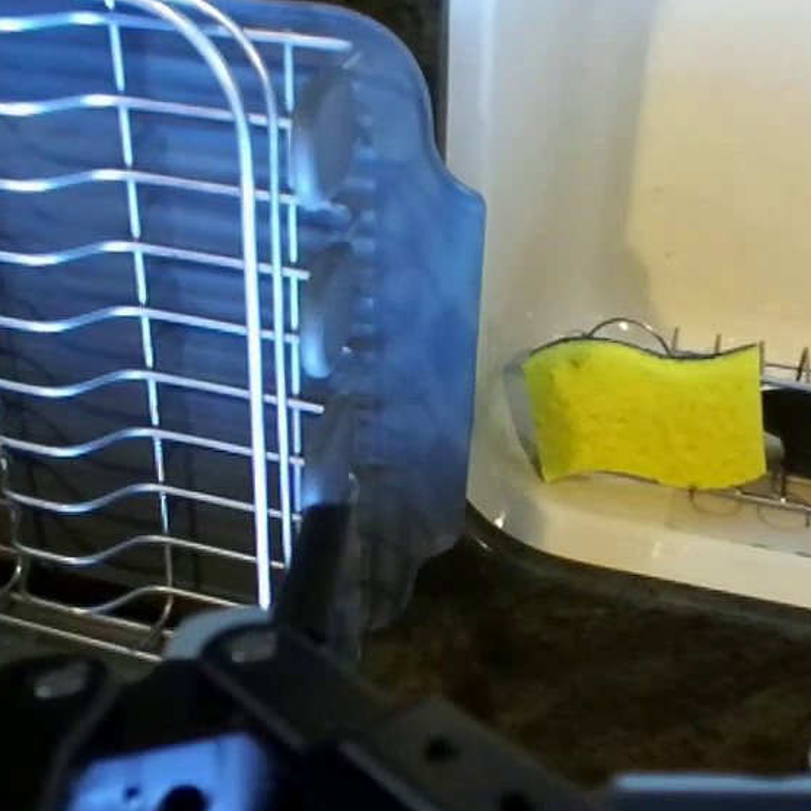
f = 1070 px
**Need to know how long the yellow sponge near column 646, row 416 is before moving on. Round it. Don't use digits.**
Eleven centimetres.

